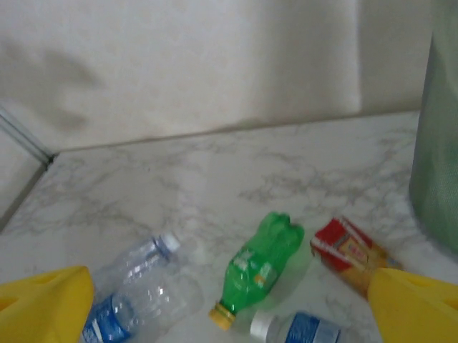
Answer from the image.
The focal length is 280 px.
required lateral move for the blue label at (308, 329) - Right.
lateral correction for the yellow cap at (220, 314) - Left.
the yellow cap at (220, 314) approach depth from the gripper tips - 16.4 cm.
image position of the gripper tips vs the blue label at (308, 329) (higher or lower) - Higher.
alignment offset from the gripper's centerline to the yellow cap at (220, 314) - Left 1.3 cm; down 22.1 cm.
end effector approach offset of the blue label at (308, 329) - 12.1 cm.
